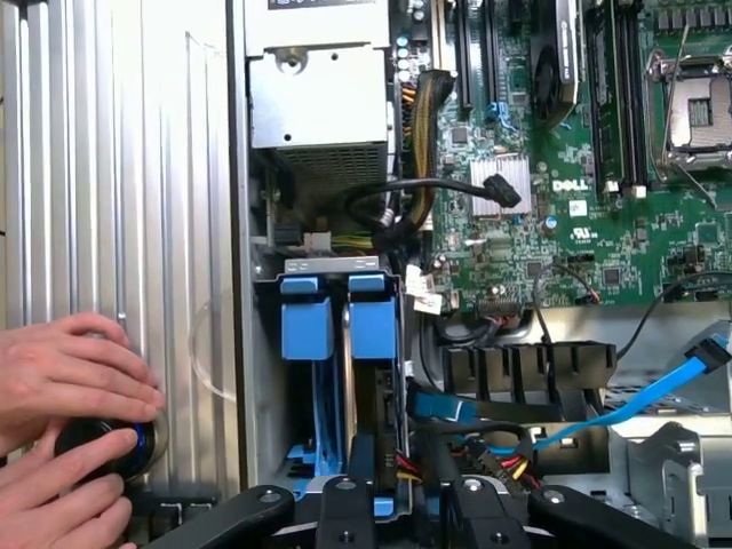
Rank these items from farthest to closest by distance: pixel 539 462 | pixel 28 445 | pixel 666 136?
pixel 28 445
pixel 666 136
pixel 539 462

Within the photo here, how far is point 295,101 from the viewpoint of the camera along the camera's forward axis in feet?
0.685

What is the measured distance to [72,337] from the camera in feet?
1.111

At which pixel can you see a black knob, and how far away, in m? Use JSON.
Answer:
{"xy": [129, 460], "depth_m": 0.342}

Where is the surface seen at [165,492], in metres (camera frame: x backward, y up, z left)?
(-0.375, -0.179, 0.168)

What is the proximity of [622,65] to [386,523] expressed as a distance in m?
0.363

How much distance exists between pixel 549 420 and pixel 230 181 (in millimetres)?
180

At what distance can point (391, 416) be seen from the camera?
0.712ft

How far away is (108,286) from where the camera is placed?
0.388 metres

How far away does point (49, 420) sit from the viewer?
33.2 cm

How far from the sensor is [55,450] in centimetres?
33.0

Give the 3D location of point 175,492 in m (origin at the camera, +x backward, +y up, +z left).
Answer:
(-0.376, -0.179, 0.160)

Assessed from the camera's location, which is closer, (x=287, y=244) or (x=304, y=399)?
(x=287, y=244)

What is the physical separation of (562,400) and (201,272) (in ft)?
0.965

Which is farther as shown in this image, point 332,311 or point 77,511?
point 77,511

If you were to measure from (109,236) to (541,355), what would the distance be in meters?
0.361

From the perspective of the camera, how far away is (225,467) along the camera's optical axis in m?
0.377

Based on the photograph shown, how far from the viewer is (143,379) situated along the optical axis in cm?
36.3
